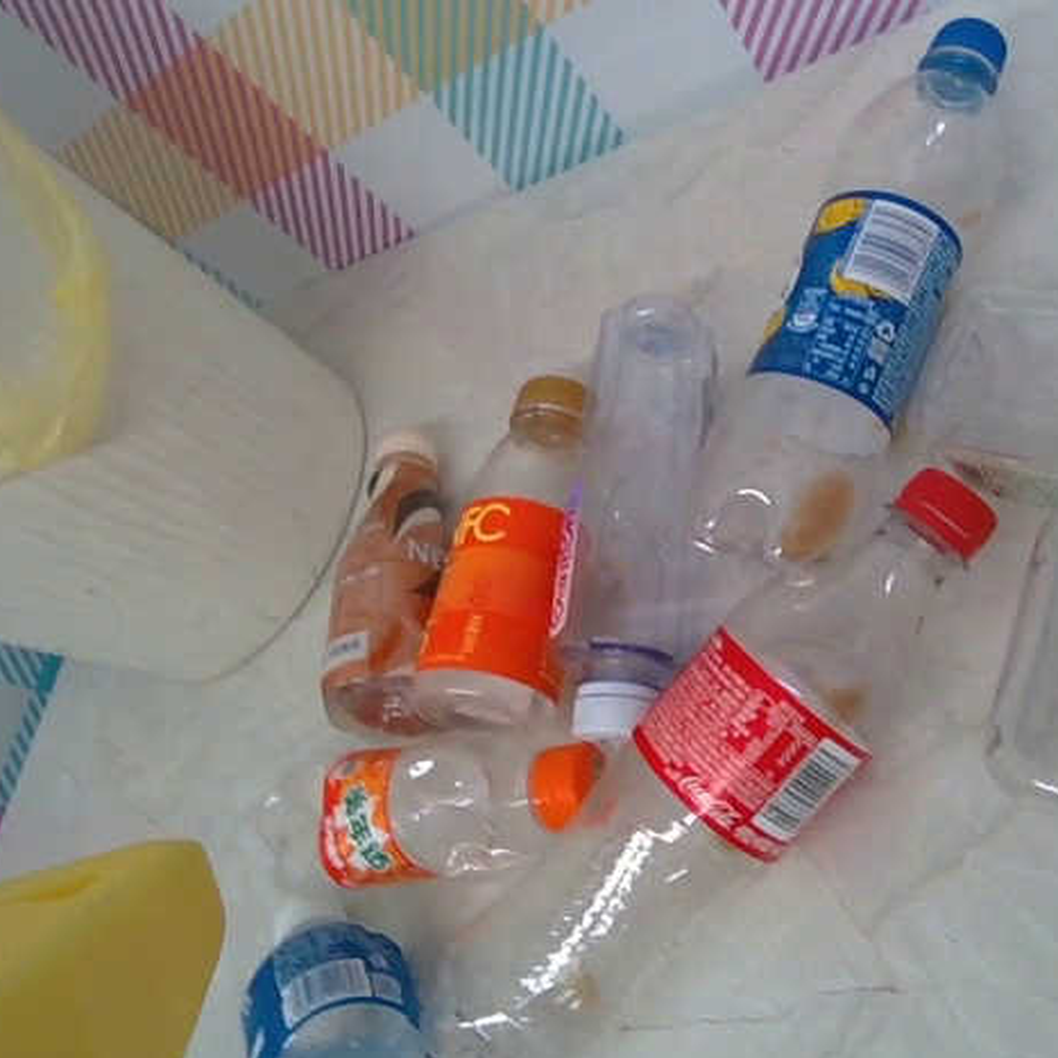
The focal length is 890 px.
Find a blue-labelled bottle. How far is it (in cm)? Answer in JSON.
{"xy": [338, 997], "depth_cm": 30.9}
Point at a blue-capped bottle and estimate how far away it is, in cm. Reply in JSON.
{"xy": [859, 284], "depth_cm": 30.6}
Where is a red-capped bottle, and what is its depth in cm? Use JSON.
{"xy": [755, 746], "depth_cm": 25.6}
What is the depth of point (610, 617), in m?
0.315
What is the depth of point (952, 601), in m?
0.302
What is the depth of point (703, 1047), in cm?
28.7
